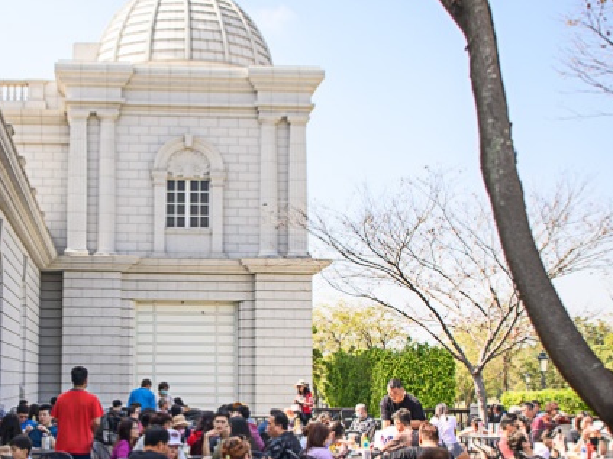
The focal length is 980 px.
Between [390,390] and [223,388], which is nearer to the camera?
[390,390]

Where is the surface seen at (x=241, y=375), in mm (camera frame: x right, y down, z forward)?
(-2008, 4518, 30010)

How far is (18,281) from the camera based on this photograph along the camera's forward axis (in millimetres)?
22884

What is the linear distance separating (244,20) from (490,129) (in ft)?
115

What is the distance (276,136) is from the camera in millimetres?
30845

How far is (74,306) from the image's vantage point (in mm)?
29253

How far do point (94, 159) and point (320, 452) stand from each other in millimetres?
21377

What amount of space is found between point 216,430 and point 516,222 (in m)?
9.12

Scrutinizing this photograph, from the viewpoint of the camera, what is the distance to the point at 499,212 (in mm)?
3517

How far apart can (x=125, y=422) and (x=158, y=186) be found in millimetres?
19082

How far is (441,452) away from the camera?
741 centimetres

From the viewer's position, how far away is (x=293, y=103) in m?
30.8

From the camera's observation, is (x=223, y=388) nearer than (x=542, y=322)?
No

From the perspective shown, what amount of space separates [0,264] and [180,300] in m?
11.3

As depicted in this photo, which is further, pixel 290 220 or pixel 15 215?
pixel 290 220

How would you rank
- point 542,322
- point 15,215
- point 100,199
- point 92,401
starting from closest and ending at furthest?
1. point 542,322
2. point 92,401
3. point 15,215
4. point 100,199

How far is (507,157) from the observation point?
355 cm

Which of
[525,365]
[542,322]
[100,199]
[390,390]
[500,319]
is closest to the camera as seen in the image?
[542,322]

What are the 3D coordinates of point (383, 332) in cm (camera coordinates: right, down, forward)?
(396, 544, 5220)

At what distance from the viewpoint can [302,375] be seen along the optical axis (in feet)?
98.6

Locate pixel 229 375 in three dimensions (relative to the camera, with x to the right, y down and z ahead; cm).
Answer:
(-238, 456, 3022)

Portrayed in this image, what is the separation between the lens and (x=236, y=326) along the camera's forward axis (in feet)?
100

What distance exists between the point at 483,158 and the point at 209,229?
89.2ft
